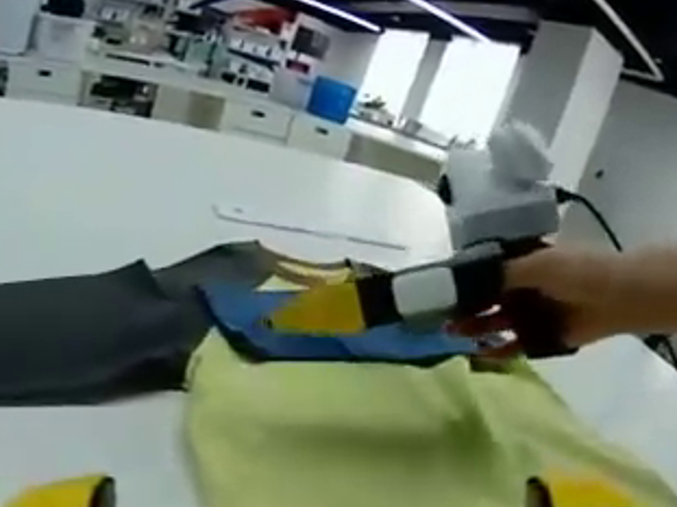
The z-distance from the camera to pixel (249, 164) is 877 mm.
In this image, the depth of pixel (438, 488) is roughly 247 mm.
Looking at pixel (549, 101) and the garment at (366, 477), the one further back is pixel (549, 101).
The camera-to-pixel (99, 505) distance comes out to 81 mm.
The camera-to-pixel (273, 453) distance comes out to 233 mm.
